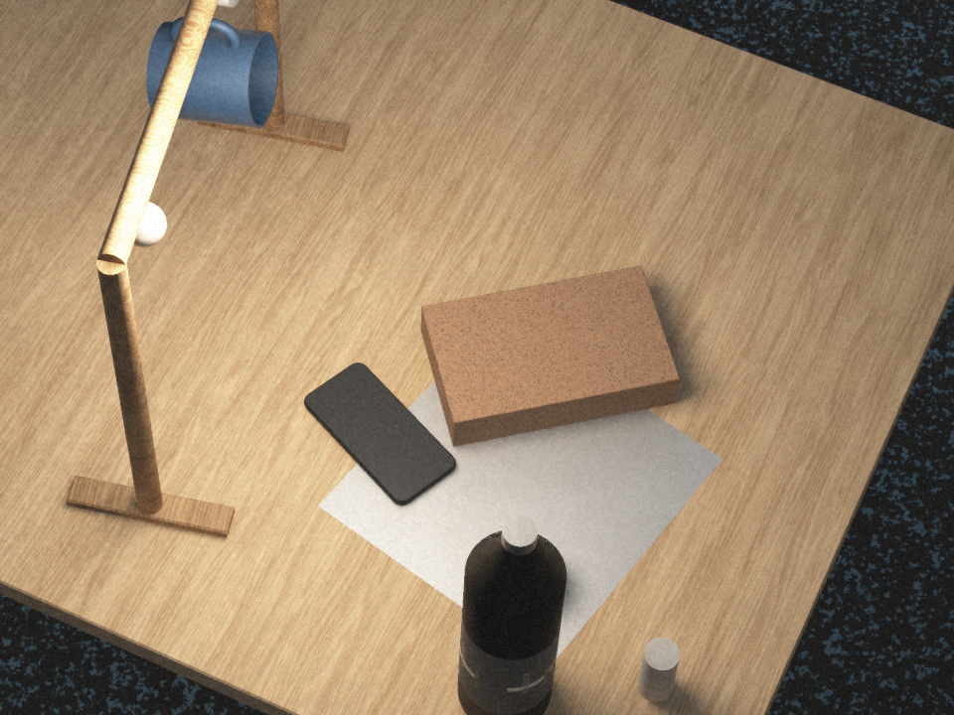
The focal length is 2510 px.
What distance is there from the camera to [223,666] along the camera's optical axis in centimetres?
234.8

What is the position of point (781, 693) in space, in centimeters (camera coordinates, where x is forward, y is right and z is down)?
(309.8, 37.6, 41.5)

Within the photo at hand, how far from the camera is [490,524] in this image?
243.7 centimetres

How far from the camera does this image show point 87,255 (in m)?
2.592

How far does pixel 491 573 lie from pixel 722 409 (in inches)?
19.09

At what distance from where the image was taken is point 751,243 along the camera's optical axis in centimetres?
262.7

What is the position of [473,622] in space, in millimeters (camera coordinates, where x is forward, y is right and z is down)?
(2166, -3, 229)

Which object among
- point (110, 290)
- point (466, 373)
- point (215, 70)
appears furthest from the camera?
point (466, 373)

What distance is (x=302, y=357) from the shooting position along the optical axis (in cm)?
253.4

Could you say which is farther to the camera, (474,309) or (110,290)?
(474,309)

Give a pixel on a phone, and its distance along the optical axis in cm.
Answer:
(380, 433), 247.9 cm

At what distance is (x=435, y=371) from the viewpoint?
250.3 cm

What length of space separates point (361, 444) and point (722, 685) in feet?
1.401

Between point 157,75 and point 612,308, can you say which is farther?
point 612,308

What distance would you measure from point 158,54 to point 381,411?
0.432m

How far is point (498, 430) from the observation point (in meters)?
2.476

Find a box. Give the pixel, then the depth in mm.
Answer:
(549, 356), 2487 mm

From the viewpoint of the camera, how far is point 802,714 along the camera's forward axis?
3084 millimetres

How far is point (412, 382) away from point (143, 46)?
0.522 metres
